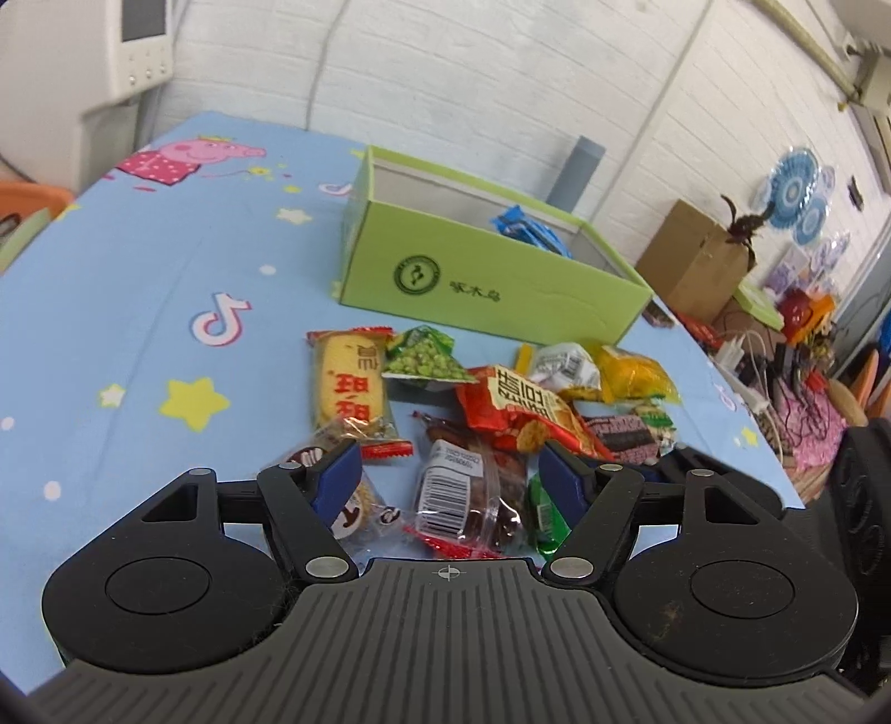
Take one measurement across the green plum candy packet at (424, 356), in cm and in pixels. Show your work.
True size ≈ 5.2 cm
Edge pixels: (387, 346), (464, 368)
Apparent size = √((464 - 387)² + (368 - 346)²) = 80 px
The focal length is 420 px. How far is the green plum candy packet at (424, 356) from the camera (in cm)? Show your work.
Distance from the camera = focal length · true size / apparent size = 420 · 5.2 / 80 = 27.3 cm
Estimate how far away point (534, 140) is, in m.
0.769
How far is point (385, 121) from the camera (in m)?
0.686
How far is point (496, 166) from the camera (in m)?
0.794
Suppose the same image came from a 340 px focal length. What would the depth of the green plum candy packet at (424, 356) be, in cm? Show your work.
Distance from the camera = focal length · true size / apparent size = 340 · 5.2 / 80 = 22.1 cm
